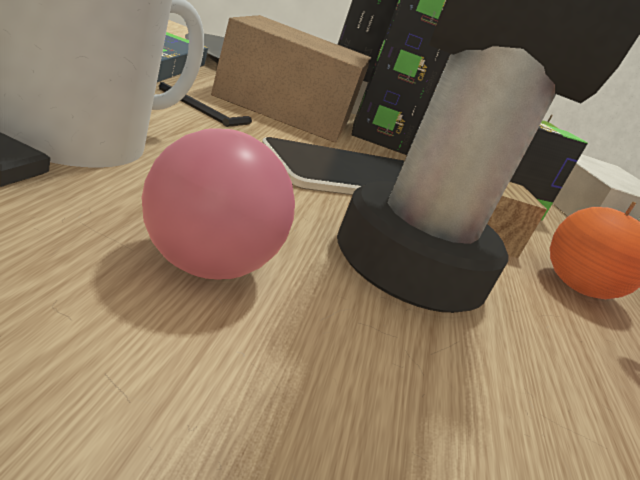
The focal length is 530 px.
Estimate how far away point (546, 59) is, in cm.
23.8
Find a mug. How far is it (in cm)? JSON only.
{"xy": [88, 75], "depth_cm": 27.1}
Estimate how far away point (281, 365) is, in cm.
20.8
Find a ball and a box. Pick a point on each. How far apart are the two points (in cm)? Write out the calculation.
Ball: pixel (218, 203), depth ≈ 20.3 cm
Box: pixel (289, 75), depth ≈ 48.3 cm
Offset across the image ≈ 13.7 cm
Depth offset = 48.3 - 20.3 = 28.0 cm
Straight-line distance = √(offset across the image² + depth offset²) = √(13.7² + 28.0²) = 31.2 cm
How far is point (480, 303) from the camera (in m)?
0.29
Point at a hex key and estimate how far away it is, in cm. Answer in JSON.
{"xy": [209, 111], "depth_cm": 44.3}
